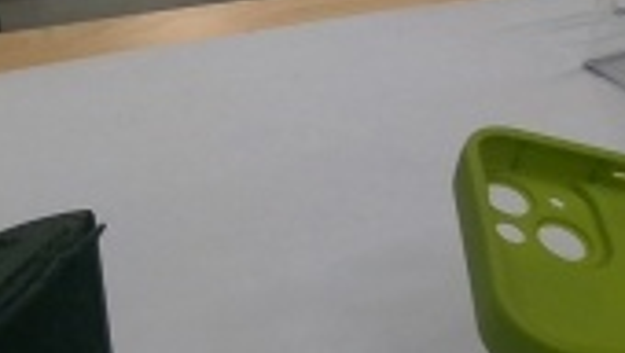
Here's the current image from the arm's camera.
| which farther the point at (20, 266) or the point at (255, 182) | point at (255, 182) |
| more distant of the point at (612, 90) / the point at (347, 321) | point at (612, 90) |
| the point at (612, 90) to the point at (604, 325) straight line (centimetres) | 29.8 |
